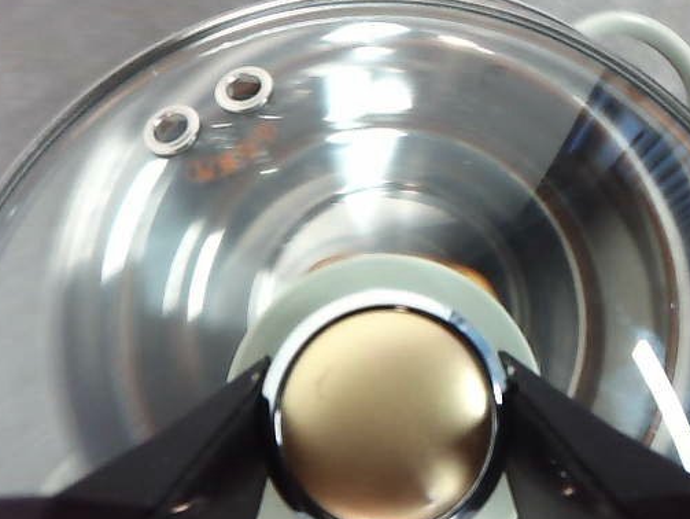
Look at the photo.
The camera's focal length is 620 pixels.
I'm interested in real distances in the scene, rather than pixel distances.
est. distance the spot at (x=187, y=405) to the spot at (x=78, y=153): 3 inches
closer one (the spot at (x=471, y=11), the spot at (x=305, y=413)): the spot at (x=305, y=413)
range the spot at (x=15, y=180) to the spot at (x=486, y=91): 5 inches
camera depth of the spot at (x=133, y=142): 7 inches
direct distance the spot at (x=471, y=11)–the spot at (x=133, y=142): 4 inches
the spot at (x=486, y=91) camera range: 7 inches
